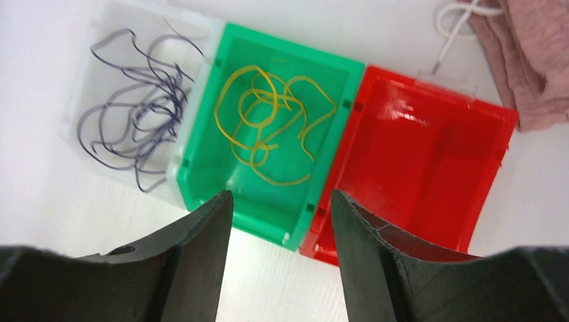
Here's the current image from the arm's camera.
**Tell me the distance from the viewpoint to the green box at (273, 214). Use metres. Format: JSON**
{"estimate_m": 0.304}

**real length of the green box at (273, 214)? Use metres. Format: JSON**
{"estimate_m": 0.176}

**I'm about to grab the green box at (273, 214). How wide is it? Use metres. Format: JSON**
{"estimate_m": 0.118}

